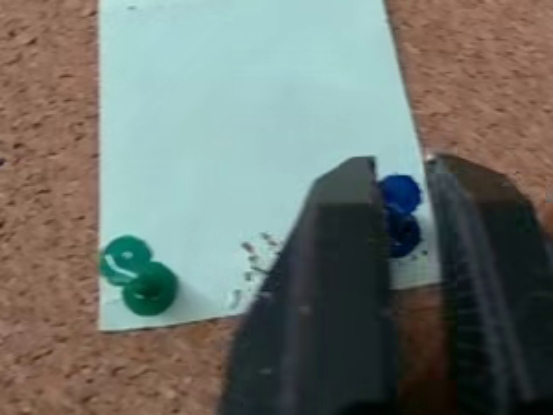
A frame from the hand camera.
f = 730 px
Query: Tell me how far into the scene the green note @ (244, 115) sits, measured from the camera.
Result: It's about 0.121 m away.
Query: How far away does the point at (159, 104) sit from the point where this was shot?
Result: Roughly 0.123 m from the viewpoint.
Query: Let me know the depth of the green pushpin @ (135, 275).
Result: The depth is 0.098 m.
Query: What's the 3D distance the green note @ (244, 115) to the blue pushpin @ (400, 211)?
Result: Estimated: 0.032 m.
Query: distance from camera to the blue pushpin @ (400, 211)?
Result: About 0.105 m from the camera.
